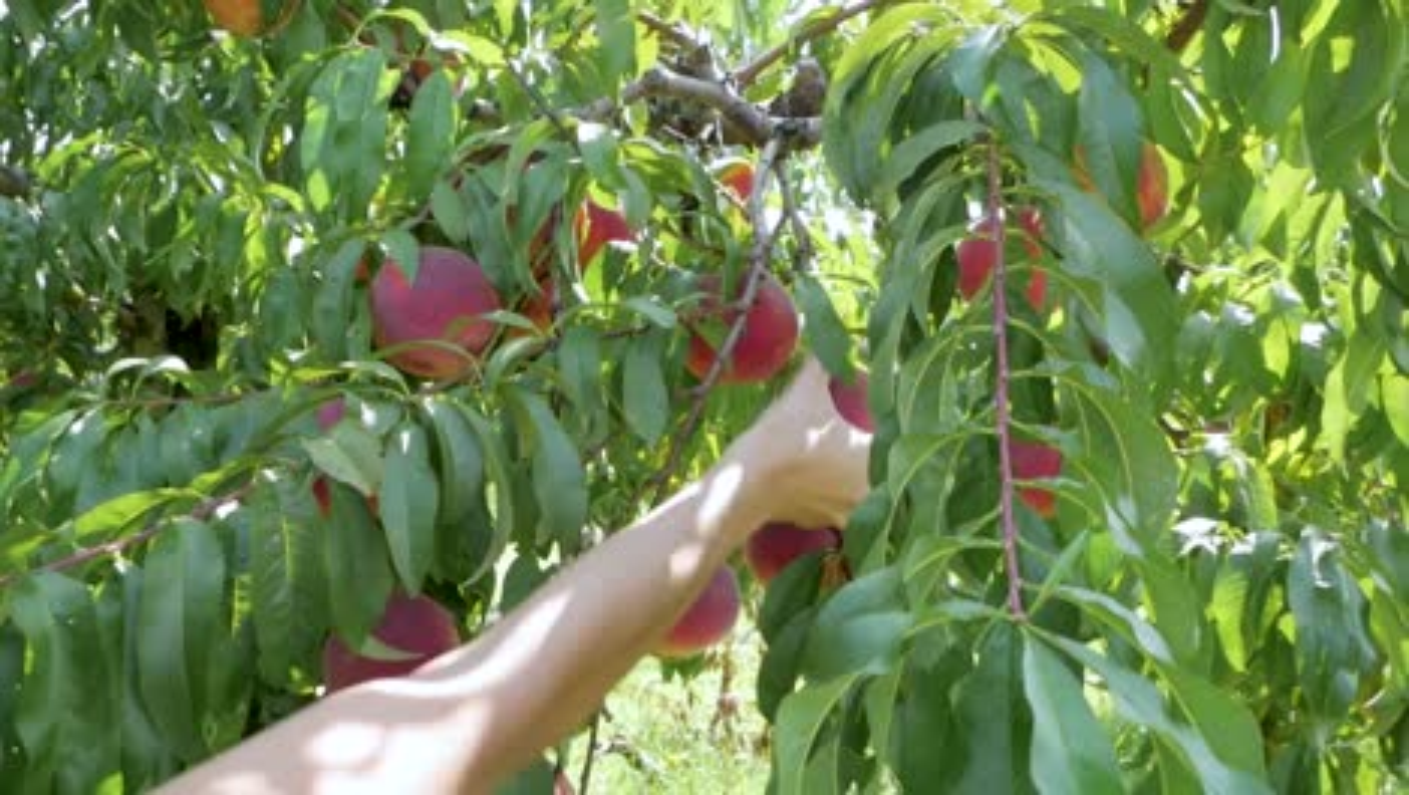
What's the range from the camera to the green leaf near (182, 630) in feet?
approx. 4.4 feet
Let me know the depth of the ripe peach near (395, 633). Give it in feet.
approx. 5.1 feet
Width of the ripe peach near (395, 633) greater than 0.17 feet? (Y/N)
Y
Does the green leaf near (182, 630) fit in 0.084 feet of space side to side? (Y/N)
N
